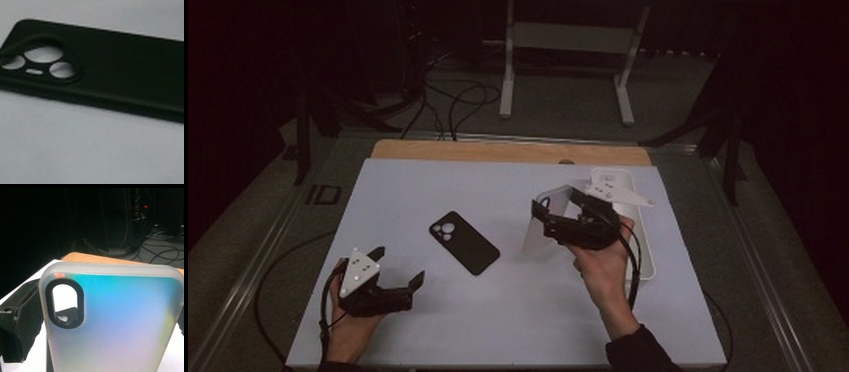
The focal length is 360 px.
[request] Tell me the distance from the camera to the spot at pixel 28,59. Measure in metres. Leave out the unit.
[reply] 0.242
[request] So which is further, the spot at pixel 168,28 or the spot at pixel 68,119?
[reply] spot at pixel 168,28
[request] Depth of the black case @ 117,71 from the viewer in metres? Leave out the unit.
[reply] 0.243
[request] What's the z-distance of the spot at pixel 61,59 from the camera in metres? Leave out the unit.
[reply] 0.244
